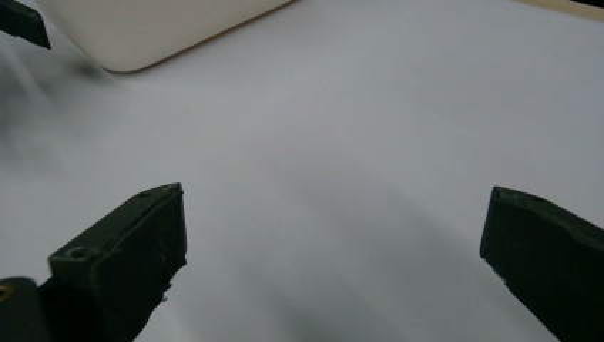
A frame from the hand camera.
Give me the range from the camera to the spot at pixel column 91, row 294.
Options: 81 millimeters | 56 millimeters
56 millimeters

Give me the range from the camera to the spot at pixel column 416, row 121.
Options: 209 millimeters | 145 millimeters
209 millimeters

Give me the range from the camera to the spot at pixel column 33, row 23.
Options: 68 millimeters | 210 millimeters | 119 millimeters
210 millimeters

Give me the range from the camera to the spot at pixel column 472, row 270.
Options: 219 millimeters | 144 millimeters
144 millimeters

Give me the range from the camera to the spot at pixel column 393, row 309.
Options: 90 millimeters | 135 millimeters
135 millimeters

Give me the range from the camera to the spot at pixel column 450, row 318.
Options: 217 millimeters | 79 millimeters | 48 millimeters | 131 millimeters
131 millimeters

